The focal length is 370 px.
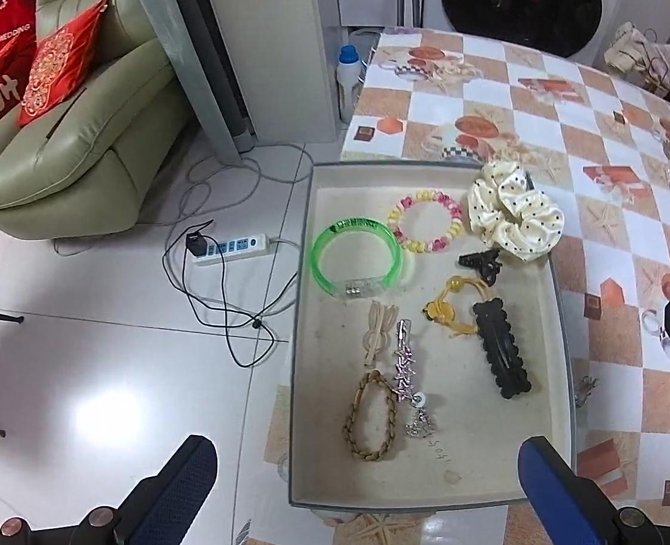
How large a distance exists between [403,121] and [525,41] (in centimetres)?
85.1

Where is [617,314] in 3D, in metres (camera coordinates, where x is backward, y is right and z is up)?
(-0.277, 0.270, -0.029)

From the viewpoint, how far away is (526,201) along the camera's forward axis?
280 mm

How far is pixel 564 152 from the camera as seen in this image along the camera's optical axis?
1.221 ft

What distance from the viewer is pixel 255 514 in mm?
232

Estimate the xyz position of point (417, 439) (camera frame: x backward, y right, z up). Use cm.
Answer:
(-24.9, 6.0, -12.3)

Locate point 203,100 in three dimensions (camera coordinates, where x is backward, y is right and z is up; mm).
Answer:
(-918, -374, 497)

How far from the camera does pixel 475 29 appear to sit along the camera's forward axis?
0.897m

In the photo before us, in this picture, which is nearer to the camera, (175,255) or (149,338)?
(149,338)

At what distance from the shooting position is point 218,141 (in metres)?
1.079

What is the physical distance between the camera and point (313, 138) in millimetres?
1175

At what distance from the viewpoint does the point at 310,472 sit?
0.242 m

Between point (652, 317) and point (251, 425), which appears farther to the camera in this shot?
point (251, 425)

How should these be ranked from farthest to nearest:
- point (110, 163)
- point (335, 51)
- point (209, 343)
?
1. point (335, 51)
2. point (209, 343)
3. point (110, 163)

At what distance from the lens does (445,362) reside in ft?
0.896

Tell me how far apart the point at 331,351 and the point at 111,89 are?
0.824 meters

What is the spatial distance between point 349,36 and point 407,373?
1.221 meters

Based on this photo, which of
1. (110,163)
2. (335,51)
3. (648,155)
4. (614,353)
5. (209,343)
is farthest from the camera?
(335,51)

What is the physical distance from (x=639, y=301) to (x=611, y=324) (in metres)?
0.053

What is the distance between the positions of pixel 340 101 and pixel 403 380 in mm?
1079

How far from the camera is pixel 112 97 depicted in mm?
665

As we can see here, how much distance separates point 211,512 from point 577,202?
947 millimetres

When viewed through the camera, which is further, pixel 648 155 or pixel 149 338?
pixel 149 338
